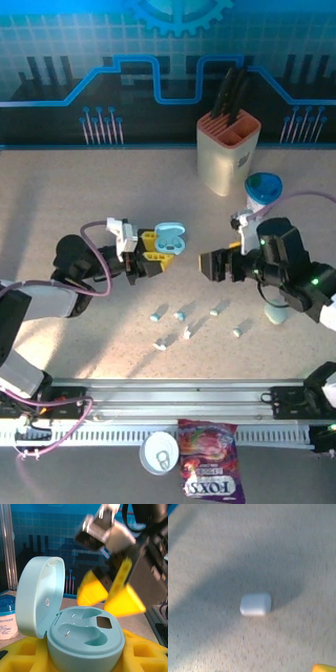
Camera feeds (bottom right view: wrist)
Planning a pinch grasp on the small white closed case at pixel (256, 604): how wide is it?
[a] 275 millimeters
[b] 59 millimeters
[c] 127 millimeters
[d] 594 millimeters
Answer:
b
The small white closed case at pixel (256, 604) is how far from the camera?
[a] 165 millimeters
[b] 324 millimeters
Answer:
b
